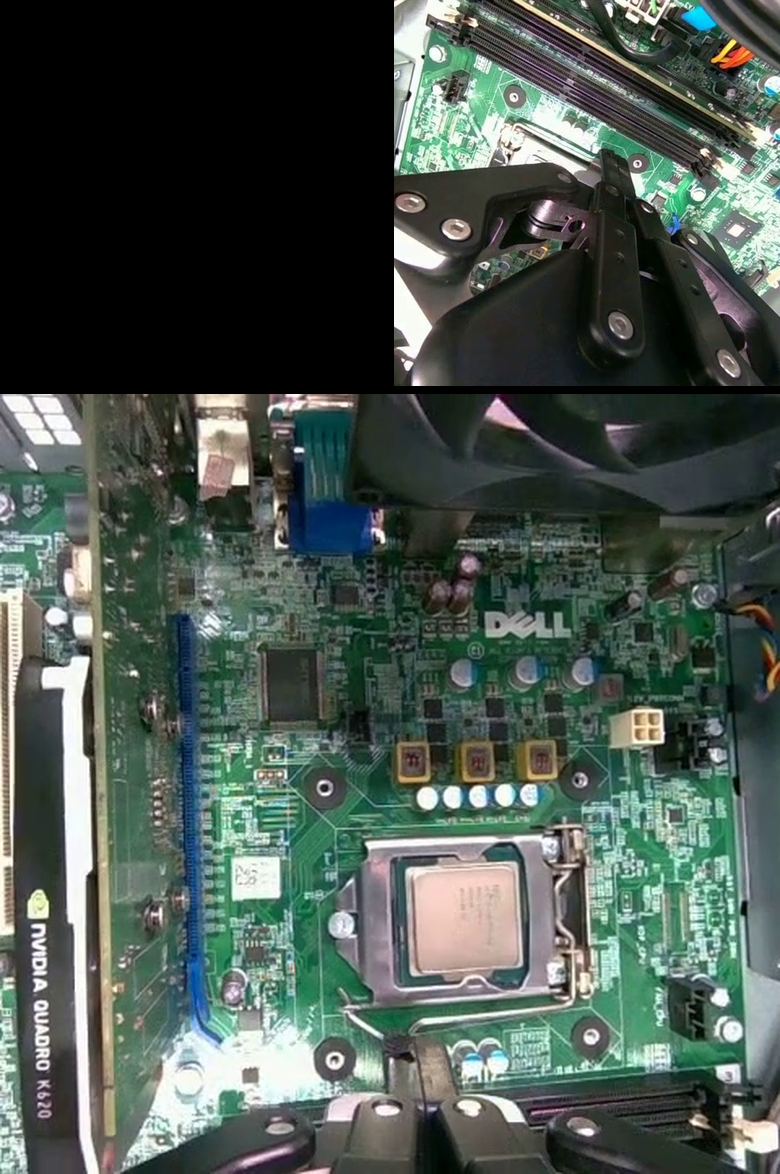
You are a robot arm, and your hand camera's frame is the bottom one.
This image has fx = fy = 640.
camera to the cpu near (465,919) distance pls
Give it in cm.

around 17.8 centimetres

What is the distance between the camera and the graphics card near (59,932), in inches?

around 4.0 inches

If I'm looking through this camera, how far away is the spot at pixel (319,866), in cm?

around 17.8 centimetres

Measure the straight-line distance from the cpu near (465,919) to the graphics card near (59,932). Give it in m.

around 0.108 metres

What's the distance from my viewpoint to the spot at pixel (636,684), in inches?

around 7.7 inches

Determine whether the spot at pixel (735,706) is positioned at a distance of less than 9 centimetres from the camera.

no

